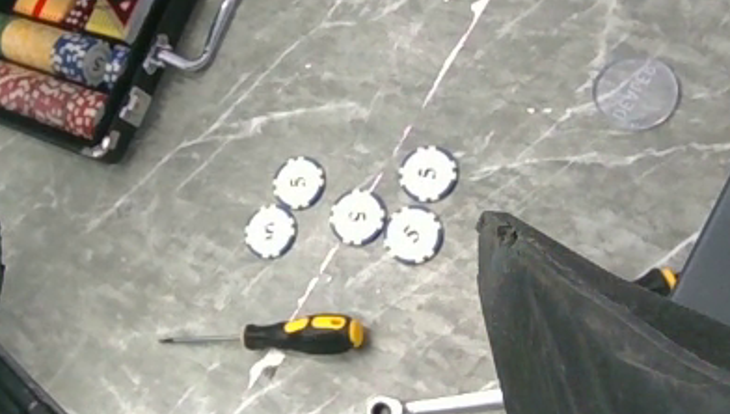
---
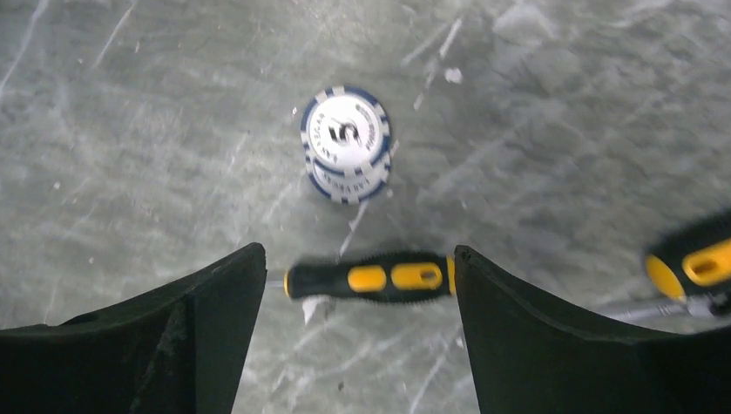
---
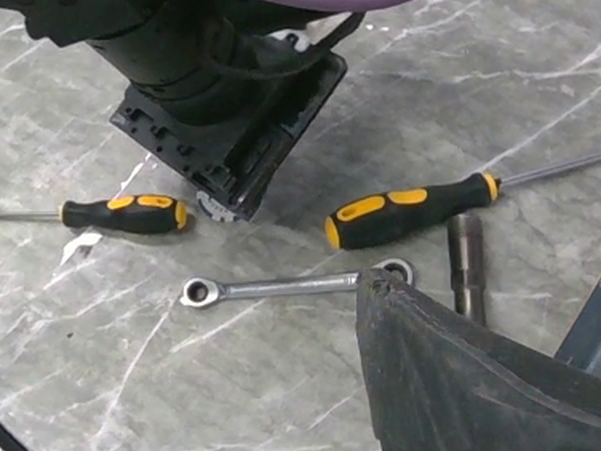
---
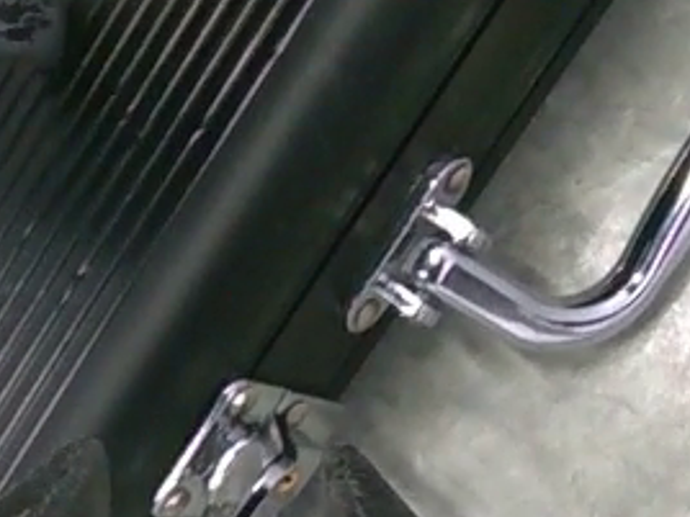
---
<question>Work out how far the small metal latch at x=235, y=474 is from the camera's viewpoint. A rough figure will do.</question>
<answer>about 8 inches</answer>
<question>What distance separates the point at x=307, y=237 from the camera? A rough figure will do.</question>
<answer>about 7 inches</answer>
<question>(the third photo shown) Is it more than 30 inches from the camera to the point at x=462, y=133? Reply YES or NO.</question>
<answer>NO</answer>
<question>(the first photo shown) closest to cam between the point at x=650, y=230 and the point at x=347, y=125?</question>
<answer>the point at x=650, y=230</answer>
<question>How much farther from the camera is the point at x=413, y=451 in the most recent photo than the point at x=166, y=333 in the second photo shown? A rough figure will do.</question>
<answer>5 inches</answer>
